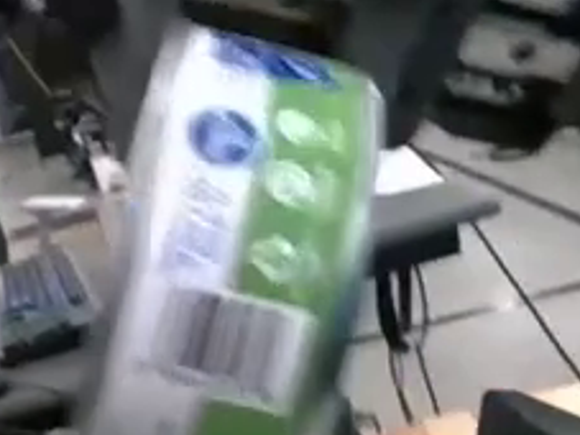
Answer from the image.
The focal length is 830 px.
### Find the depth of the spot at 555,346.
9.2 feet

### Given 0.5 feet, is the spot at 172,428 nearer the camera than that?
Yes

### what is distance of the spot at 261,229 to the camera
0.4 feet

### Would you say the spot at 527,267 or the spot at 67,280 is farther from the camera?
The spot at 527,267

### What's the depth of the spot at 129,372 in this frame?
0.4 feet

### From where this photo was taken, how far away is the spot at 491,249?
12.4 feet

